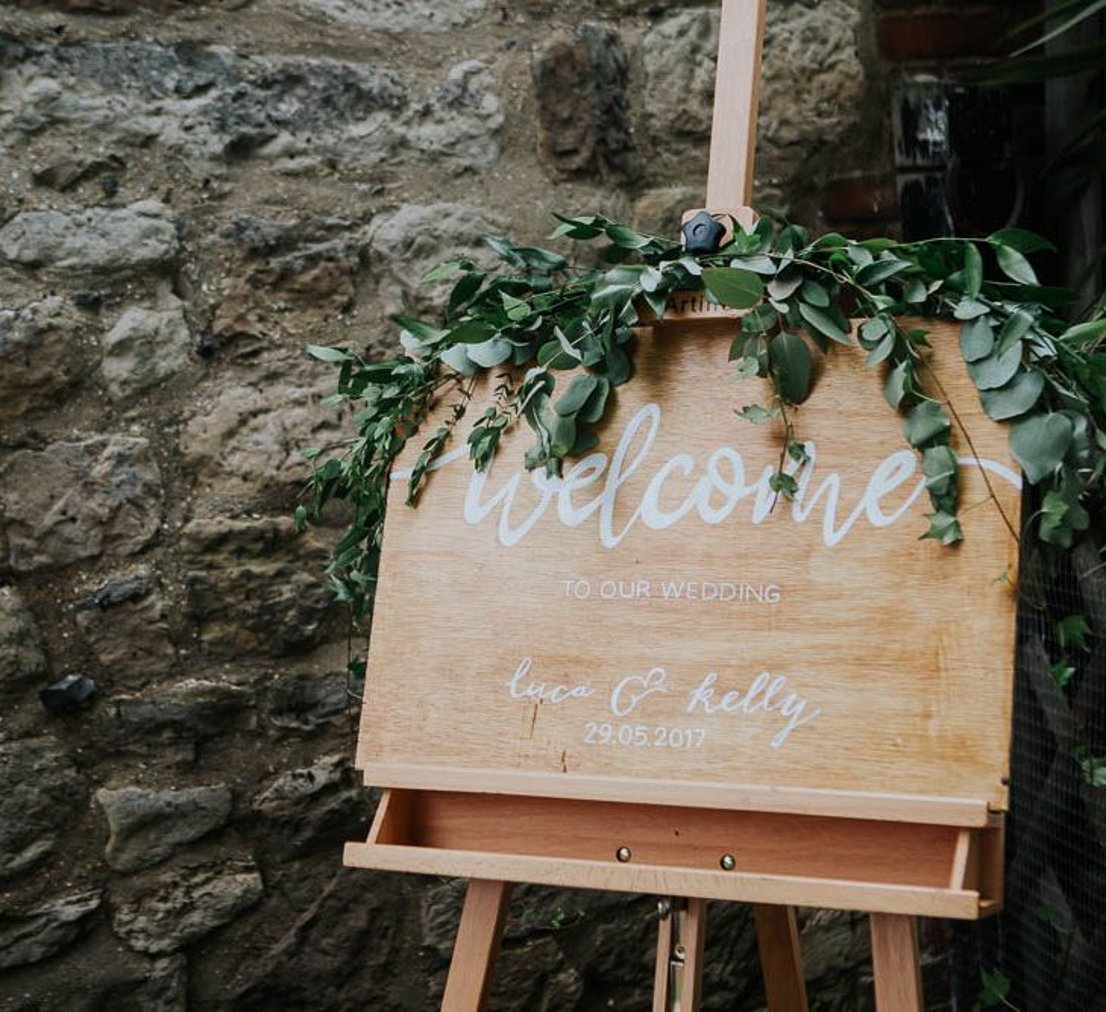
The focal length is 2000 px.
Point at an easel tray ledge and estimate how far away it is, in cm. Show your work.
Location: (691, 853)
Edge pixels: (349, 844), (1000, 876)
Size in pixels = √((1000 - 349)² + (876 - 844)²) = 652 px
Physical size ≈ 54.9 cm
Distance from the camera = focal length × physical size / size in pixels = 2000 × 54.9 / 652 = 168.4 cm
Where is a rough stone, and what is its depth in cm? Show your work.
Location: (255, 440)
Edge pixels: (190, 463), (333, 413)
Size in pixels = √((333 - 190)² + (463 - 413)²) = 151 px
Physical size ≈ 16.5 cm
Distance from the camera = focal length × physical size / size in pixels = 2000 × 16.5 / 151 = 218.5 cm
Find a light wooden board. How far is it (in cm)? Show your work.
Location: (704, 607)
Edge pixels: (372, 634), (1014, 589)
Size in pixels = √((1014 - 372)² + (634 - 589)²) = 644 px
Physical size ≈ 55.1 cm
Distance from the camera = focal length × physical size / size in pixels = 2000 × 55.1 / 644 = 171.1 cm
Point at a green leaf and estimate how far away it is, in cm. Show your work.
Location: (791, 366)
Edge pixels: (785, 331), (798, 402)
Size in pixels = √((798 - 785)² + (402 - 331)²) = 72 px
Physical size ≈ 6.1 cm
Distance from the camera = focal length × physical size / size in pixels = 2000 × 6.1 / 72 = 169.4 cm
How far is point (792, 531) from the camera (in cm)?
169.9
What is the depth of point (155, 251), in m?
2.159
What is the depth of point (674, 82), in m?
2.339
